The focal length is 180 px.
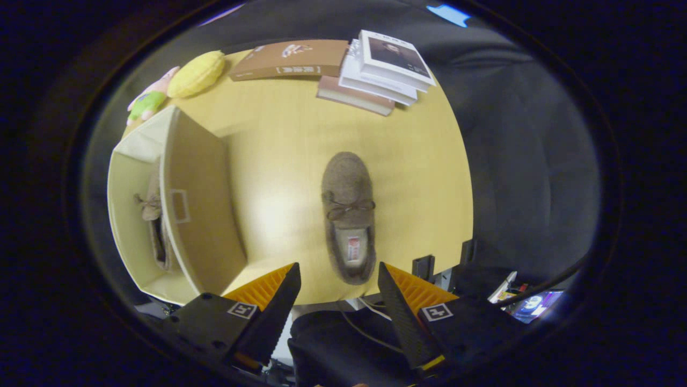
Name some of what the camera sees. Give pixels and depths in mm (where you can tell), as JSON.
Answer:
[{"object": "box", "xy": [204, 204]}, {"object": "table", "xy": [286, 193], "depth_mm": 296}]

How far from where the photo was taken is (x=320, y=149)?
314 millimetres

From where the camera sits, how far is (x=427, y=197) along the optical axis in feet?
1.184

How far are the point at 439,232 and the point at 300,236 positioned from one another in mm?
304

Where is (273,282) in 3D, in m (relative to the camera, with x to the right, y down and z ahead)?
(-0.053, 0.067, 0.104)

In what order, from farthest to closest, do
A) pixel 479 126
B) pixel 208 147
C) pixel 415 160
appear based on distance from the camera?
pixel 479 126, pixel 415 160, pixel 208 147

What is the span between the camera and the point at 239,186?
0.276 metres

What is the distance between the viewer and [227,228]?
23.1cm

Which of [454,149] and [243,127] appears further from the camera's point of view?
[454,149]

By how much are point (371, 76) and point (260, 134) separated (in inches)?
10.16

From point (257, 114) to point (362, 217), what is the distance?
31.1 cm

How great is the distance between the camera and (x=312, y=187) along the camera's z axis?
307 mm

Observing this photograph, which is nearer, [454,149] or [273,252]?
[273,252]

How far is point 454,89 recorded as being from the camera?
2.126 ft

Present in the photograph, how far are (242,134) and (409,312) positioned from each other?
385 millimetres

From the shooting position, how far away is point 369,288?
1.052ft

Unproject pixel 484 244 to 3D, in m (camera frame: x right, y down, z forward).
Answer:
(0.803, 0.300, 0.776)

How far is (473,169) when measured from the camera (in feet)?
2.507
